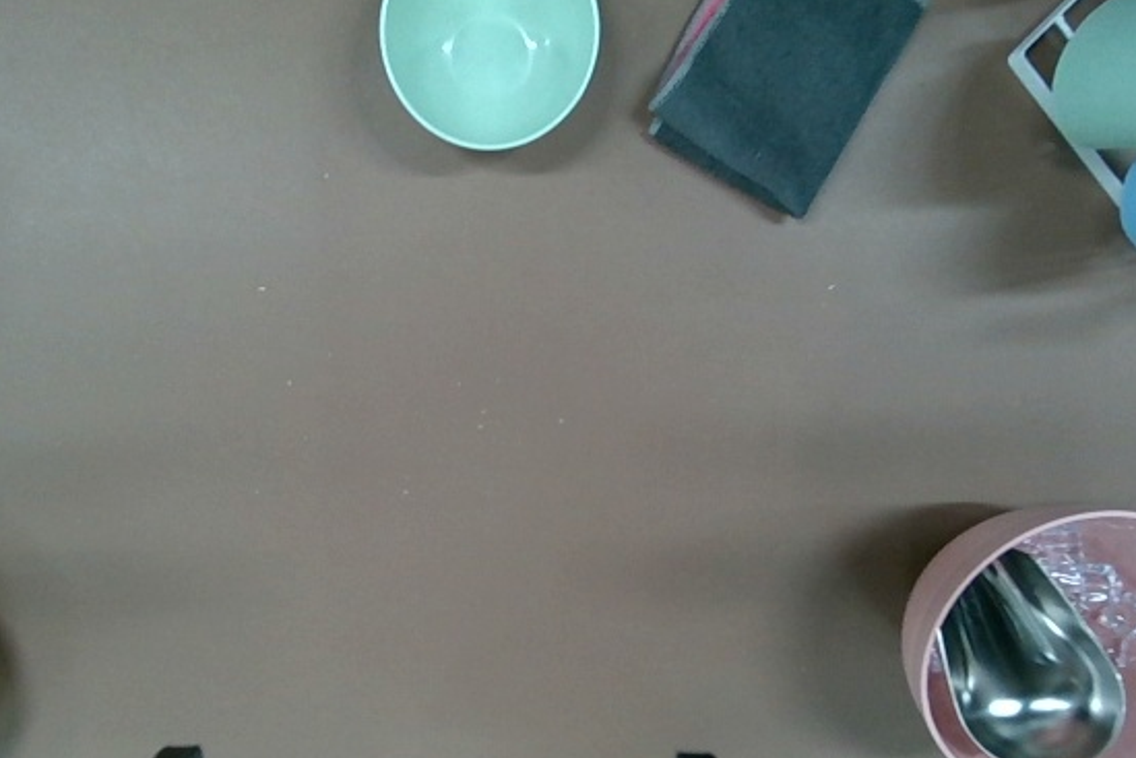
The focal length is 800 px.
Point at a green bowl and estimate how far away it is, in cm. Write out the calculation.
Position in the image: (486, 58)
Edge pixels: (385, 66), (593, 66)
Size in the image = 593 - 385 = 208 px
True size ≈ 11.7 cm
Depth = focal length · true size / size in the image = 800 · 11.7 / 208 = 45.0 cm
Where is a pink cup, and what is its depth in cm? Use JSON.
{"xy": [1120, 538], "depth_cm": 51.6}
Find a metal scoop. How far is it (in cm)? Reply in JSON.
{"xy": [1033, 678], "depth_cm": 50.1}
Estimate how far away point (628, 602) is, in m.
0.567
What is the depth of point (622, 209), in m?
0.497
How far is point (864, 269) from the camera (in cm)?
50.6
